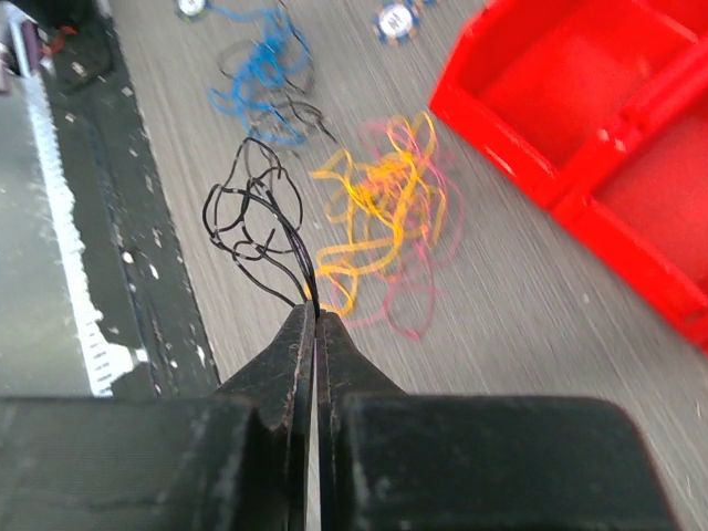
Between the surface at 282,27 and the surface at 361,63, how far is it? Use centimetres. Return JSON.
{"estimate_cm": 9.2}
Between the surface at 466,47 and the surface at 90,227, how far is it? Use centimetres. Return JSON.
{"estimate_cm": 38.1}
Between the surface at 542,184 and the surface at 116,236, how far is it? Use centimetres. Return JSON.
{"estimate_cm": 38.0}
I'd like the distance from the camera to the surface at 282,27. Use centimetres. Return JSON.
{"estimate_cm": 44.9}
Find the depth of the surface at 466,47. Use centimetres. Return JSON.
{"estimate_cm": 32.8}
